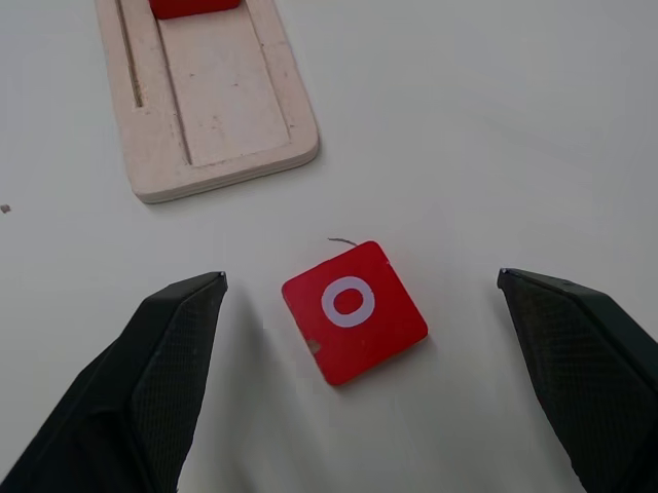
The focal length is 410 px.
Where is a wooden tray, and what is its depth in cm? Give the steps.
Position in the image: (213, 112)
Endpoints: (114, 104), (295, 66)
Span in the image = √((295 − 114)² + (104 − 66)²) = 185 px
Physical span ≈ 6.6 cm
Depth = focal length × physical span ÷ span in the image = 410 × 6.6 ÷ 185 = 14.6 cm
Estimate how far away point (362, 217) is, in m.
0.137
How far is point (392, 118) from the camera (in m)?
0.149
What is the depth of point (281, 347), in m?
0.120
